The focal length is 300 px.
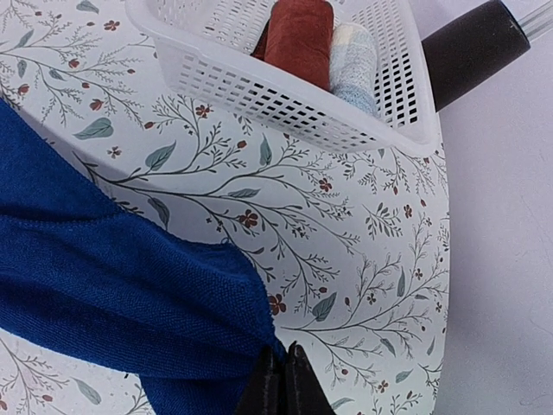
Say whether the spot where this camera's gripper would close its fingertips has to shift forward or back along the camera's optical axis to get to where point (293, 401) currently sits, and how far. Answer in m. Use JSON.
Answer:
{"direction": "back", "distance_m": 0.032}

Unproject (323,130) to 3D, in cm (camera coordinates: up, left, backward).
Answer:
(6.4, -3.9, -24.2)

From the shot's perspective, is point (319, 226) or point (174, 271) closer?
point (174, 271)

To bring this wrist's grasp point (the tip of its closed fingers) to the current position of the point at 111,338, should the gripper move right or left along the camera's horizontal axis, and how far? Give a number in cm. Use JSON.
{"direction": "left", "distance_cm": 11.0}

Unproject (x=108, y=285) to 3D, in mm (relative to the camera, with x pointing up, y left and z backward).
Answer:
(-52, 110, -165)

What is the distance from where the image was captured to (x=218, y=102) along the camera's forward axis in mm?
239

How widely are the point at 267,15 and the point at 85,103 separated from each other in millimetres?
243

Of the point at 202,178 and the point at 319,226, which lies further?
the point at 319,226

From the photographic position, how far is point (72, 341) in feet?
0.481

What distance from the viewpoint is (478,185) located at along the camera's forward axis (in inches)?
15.78

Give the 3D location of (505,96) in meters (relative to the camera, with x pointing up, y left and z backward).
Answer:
(0.189, -0.396, -0.380)

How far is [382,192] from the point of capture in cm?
32.9

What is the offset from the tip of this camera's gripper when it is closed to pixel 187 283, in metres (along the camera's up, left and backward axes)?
(0.001, 0.061, -0.091)

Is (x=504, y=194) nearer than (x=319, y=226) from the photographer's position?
No

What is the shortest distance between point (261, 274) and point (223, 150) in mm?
111

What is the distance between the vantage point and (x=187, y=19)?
0.877 ft

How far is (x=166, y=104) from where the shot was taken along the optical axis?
9.37 inches

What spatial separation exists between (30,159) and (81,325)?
0.408 feet

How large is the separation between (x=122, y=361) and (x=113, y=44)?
0.274m

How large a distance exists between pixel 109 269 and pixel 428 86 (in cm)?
31.5

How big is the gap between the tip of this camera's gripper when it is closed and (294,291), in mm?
157

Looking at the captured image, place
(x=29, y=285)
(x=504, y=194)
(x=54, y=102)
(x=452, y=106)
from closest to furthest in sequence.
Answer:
(x=29, y=285)
(x=54, y=102)
(x=504, y=194)
(x=452, y=106)

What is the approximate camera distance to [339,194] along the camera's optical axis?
29.8cm

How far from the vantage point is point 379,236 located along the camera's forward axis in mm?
309

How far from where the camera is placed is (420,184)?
368mm

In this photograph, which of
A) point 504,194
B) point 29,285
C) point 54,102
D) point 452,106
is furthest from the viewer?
point 452,106

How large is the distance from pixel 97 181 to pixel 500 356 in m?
0.489
